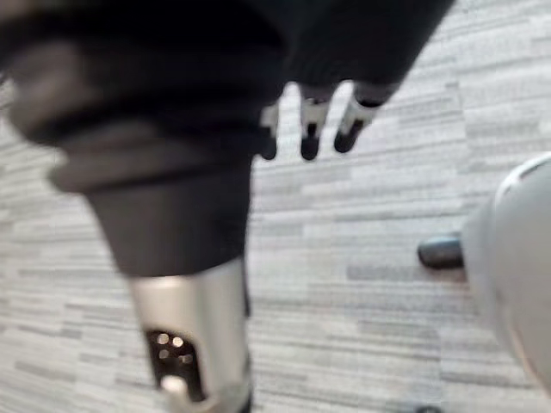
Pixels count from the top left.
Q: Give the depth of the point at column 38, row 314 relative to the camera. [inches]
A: 33.4
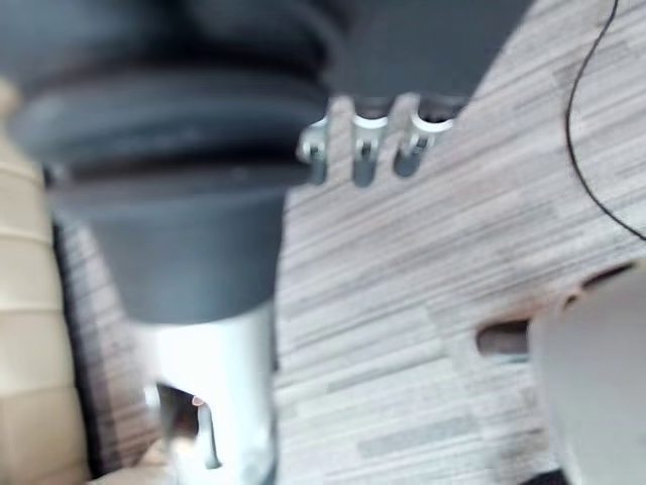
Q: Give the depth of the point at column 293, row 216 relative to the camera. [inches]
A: 27.9
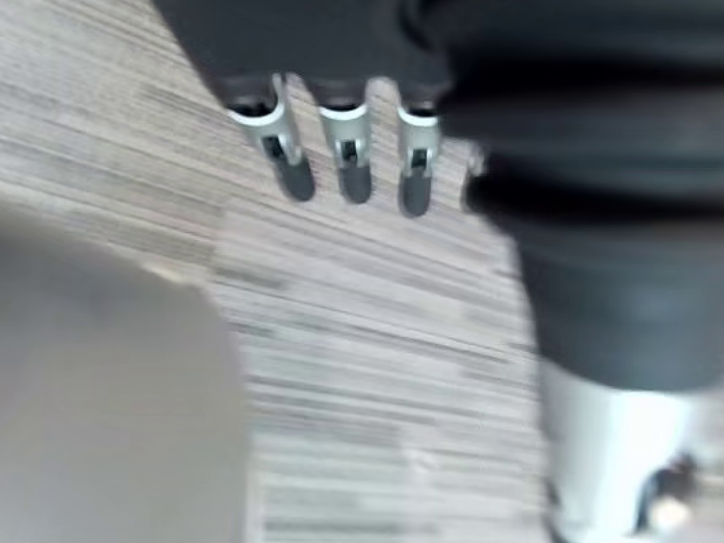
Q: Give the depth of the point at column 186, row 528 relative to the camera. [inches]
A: 7.1
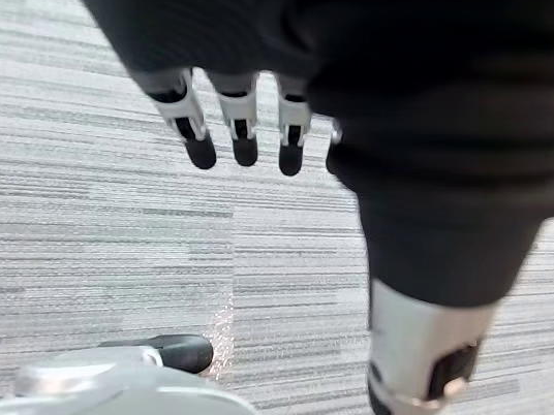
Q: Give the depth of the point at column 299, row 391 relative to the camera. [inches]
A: 23.4
